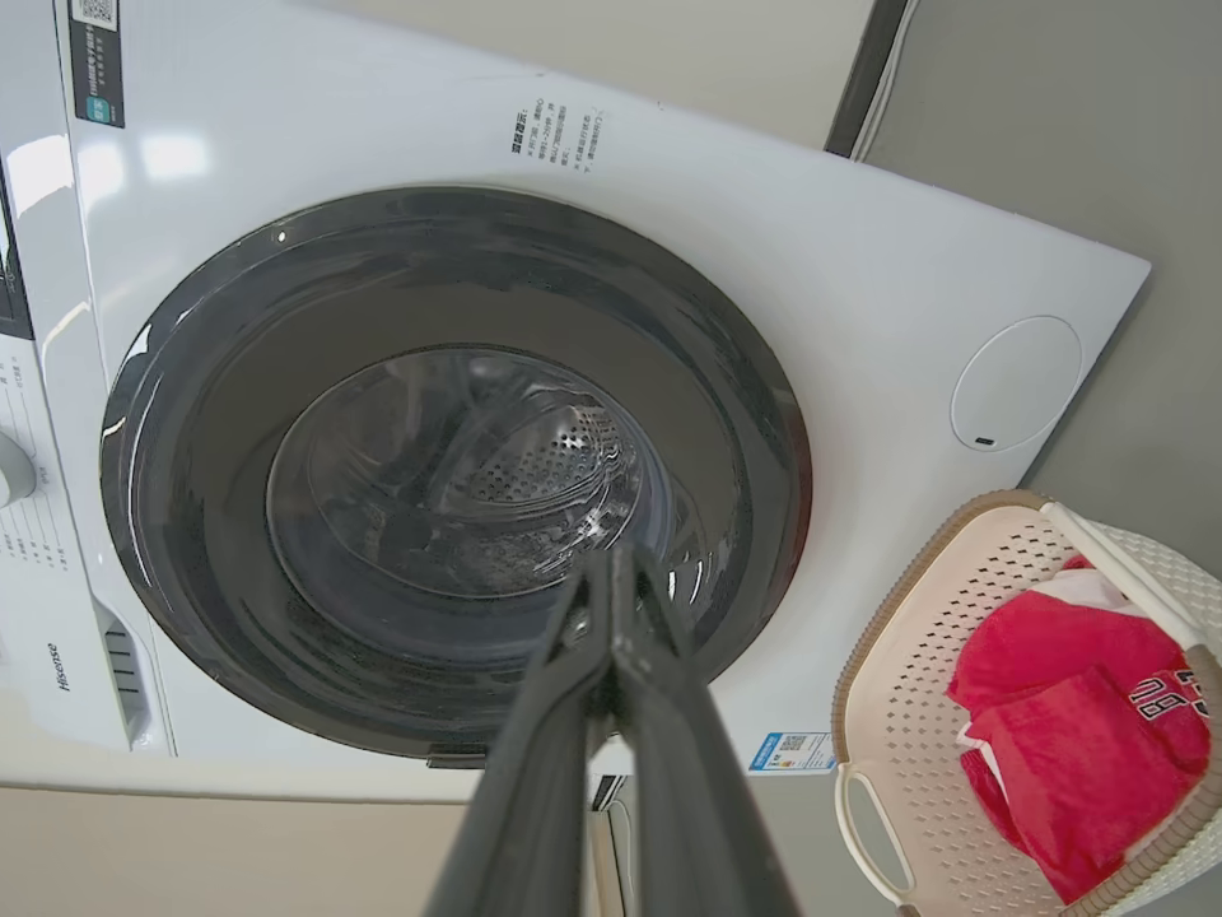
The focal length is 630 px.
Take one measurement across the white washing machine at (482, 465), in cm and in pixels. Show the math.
Actual size: about 56.5 cm
Endpoints: (473, 764), (496, 58)
Apparent size = sqrt((496 - 473)^2 + (764 - 58)^2) = 706 px
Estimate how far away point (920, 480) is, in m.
0.572
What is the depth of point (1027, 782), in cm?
45.8
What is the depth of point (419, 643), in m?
0.589
